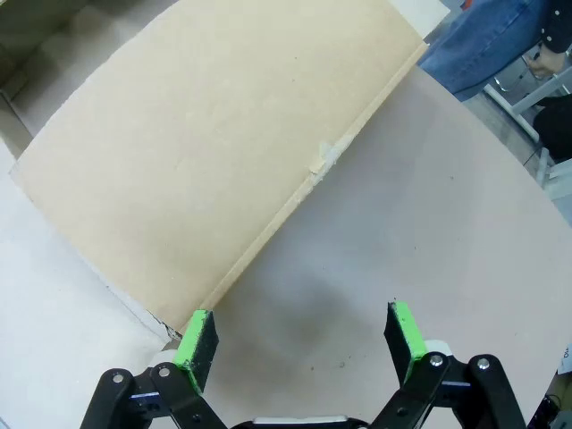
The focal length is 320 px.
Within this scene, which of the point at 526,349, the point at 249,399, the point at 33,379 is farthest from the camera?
the point at 526,349

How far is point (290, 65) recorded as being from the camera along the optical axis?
157 mm

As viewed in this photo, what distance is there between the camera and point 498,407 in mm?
65

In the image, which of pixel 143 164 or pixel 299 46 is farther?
pixel 299 46

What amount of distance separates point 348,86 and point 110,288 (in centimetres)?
16.7

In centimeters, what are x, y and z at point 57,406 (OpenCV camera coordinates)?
(-12.8, 10.3, 12.6)

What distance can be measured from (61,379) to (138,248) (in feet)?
0.305

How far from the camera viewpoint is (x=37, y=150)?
0.116m

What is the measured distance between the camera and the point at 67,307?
0.456ft

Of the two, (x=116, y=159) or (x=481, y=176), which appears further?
(x=481, y=176)

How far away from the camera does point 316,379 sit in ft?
0.816

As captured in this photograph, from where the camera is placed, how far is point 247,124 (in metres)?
0.150

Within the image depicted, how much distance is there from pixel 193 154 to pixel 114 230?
50mm

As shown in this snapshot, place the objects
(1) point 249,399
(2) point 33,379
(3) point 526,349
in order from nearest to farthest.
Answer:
(2) point 33,379, (1) point 249,399, (3) point 526,349

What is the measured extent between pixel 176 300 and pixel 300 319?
137 millimetres

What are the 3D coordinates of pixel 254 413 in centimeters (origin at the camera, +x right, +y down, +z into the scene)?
(-2.7, 16.0, 23.7)

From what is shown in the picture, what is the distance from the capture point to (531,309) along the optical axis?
28.8cm

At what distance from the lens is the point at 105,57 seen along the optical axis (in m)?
0.265

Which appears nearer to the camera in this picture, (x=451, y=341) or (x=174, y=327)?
(x=174, y=327)

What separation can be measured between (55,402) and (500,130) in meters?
1.859

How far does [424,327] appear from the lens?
267mm

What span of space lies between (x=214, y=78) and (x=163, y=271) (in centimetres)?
9.5

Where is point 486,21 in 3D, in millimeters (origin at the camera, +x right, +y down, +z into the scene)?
(462, -465, 541)
